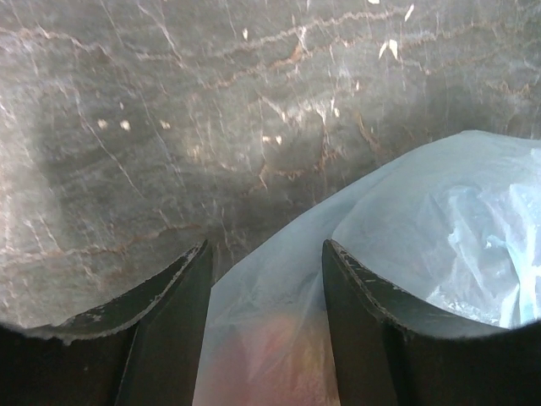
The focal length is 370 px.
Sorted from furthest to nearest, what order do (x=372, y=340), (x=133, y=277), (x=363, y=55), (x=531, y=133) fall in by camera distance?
(x=531, y=133), (x=363, y=55), (x=133, y=277), (x=372, y=340)

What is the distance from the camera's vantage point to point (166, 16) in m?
0.122

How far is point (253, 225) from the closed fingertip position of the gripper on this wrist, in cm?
1.5

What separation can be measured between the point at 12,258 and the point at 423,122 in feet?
0.624

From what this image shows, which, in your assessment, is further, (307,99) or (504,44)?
(504,44)

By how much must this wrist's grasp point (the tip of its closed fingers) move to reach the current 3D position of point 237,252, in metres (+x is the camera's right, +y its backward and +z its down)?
(-0.013, -0.011, 0.003)

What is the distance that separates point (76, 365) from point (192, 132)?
0.333ft

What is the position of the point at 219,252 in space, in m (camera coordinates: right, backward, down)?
(-0.022, -0.156, 0.021)

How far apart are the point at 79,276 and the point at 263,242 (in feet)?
0.244

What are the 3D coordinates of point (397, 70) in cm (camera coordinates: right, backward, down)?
(6.1, -17.5, -6.3)

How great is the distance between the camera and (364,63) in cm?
16.5

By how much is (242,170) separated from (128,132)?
0.046 meters

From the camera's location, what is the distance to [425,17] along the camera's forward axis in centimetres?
17.4

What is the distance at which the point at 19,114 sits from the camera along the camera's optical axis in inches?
4.37

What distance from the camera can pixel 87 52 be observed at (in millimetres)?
115

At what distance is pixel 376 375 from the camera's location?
7.3 cm

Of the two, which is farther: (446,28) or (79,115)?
(446,28)

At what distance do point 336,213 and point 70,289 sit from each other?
0.110m

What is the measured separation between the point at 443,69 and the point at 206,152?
0.133m

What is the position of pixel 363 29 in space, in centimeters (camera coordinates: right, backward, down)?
(4.1, -16.0, -7.6)

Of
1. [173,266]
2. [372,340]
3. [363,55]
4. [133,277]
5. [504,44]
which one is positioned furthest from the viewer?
[504,44]

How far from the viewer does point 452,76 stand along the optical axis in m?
0.193

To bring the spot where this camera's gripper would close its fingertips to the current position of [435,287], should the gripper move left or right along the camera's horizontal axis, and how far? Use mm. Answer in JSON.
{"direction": "right", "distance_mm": 63}

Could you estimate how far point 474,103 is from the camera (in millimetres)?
208

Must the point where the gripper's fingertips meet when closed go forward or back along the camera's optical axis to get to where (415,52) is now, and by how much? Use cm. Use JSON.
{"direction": "forward", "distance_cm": 2.8}

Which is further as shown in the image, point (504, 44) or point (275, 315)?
point (504, 44)

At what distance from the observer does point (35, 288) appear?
0.126m
